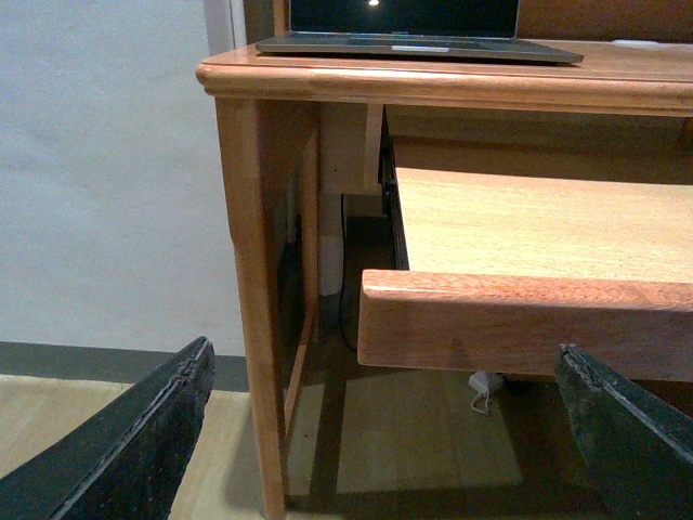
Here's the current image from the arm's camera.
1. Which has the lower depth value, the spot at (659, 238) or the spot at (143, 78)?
The spot at (659, 238).
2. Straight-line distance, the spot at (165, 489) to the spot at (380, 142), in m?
0.327m.
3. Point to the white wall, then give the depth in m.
(99, 174), 0.695m
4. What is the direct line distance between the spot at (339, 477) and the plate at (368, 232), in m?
Not found.
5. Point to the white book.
No white book in this image.
